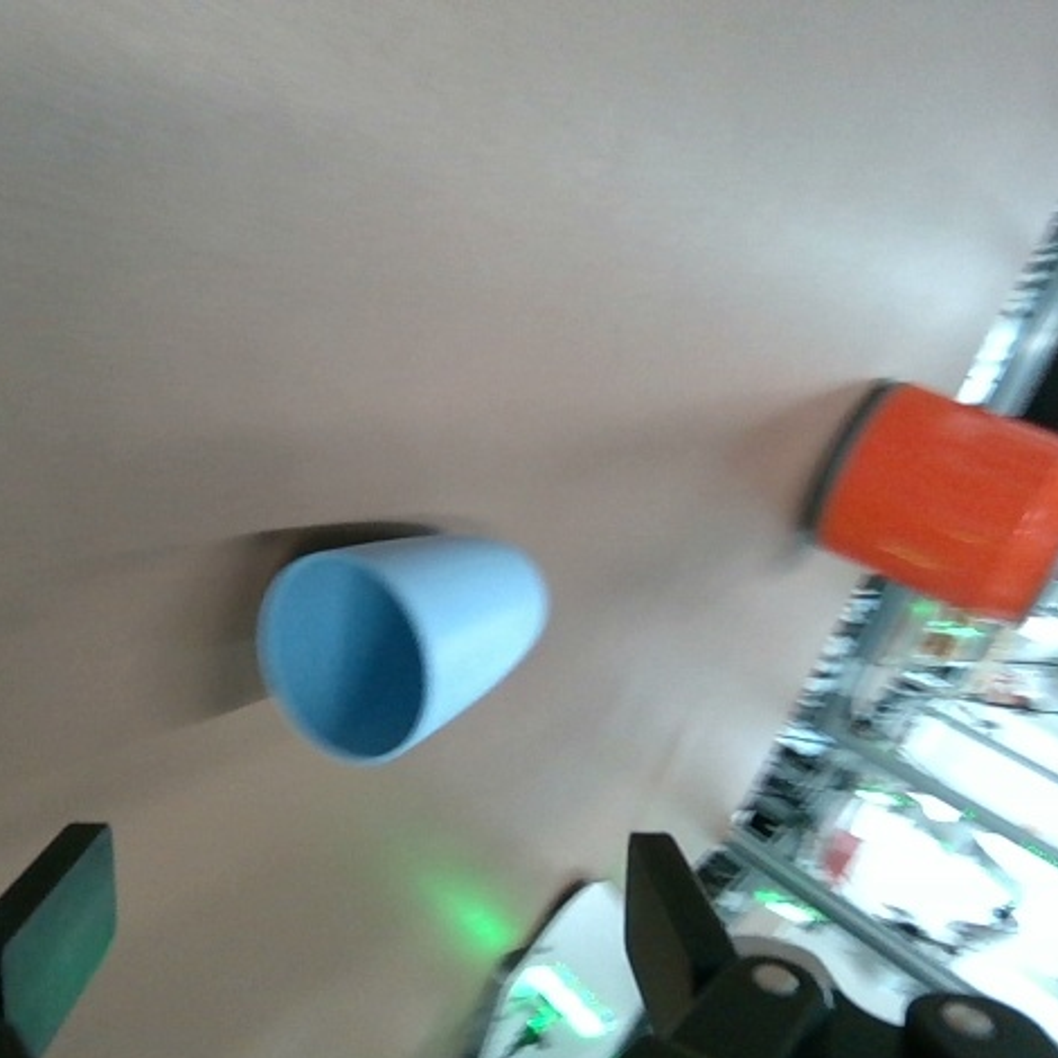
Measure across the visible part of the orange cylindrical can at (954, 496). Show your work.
True size ≈ 16.9 cm
Edge pixels: (913, 586), (993, 415)
Apparent size = √((993 − 913)² + (586 − 415)²) = 189 px
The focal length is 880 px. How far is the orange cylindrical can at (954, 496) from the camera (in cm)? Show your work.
Depth = focal length × true size / apparent size = 880 × 16.9 / 189 = 78.7 cm
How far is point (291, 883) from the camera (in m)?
0.430
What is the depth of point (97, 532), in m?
0.251
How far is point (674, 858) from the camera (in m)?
0.138
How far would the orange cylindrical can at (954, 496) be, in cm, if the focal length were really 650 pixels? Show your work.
Depth = focal length × true size / apparent size = 650 × 16.9 / 189 = 58.1 cm
